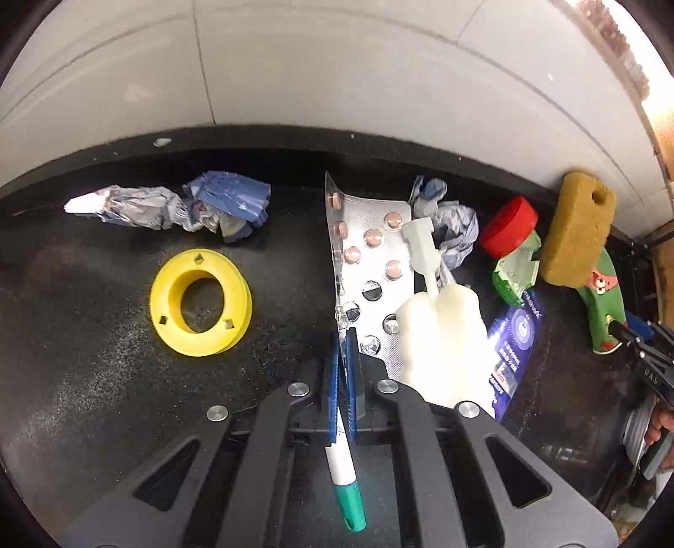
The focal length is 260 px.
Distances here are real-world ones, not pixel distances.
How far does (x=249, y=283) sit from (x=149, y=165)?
103 millimetres

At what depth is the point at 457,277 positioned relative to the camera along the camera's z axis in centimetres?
17.6

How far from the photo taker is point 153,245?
0.460 ft

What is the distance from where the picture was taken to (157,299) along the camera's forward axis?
12.3 cm

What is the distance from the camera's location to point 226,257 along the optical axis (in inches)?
5.42

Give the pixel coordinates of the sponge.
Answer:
(575, 229)

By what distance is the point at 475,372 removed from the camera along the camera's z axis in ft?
0.360

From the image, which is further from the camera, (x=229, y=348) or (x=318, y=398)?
(x=229, y=348)

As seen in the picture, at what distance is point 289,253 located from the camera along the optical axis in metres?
0.158

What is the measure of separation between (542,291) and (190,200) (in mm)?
299

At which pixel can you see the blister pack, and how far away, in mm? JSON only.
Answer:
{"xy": [371, 269], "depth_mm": 134}

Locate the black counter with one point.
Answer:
(105,358)

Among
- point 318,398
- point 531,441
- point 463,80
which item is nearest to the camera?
point 318,398

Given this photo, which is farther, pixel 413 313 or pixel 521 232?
pixel 521 232

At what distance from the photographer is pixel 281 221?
0.161 metres

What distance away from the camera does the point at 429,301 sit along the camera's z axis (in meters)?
0.132

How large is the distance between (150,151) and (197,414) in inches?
6.36

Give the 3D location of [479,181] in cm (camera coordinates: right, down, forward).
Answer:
(10.2, -6.8, 15.9)

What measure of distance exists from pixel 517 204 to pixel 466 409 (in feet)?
0.546

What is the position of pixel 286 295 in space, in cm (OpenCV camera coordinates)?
(-3.1, 1.2, 15.2)
